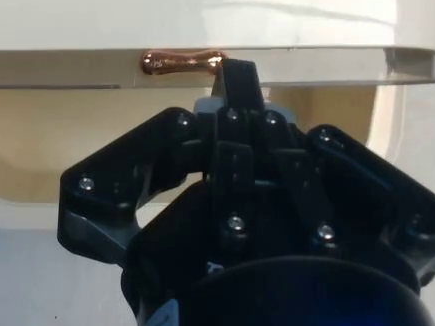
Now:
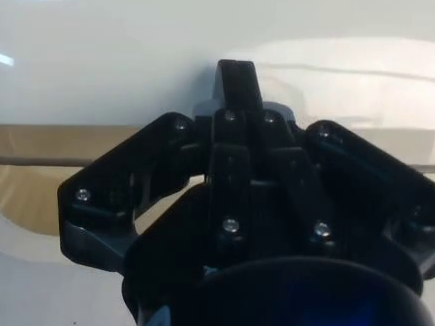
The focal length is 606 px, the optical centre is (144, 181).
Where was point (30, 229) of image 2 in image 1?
[5, 199]
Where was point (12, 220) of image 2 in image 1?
out of view
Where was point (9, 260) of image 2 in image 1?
out of view
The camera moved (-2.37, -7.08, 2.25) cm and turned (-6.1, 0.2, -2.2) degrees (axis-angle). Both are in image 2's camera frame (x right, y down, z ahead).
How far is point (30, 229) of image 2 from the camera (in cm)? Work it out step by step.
In image 1: (5, 199)
Lens distortion: small
Corrected for the turn = (5, 199) rotated by (6.1, -0.2, 2.2) degrees = (3, 129)
Disparity in y = 129 - 229 = -100 px
Pixels from centre = 129 - 181 = -52 px
Depth = (focal length * move down - pixels from centre * move ahead) / disparity = (606 * (-7.08) - (-52) * 2.25) / (-100) = (-4290.48 - (-117)) / (-100) = -4173.48 / (-100) = 41.7 cm
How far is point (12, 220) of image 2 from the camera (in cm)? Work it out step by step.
In image 1: out of view, so can't triangulate
Depth by eye ≈ 41.5 cm
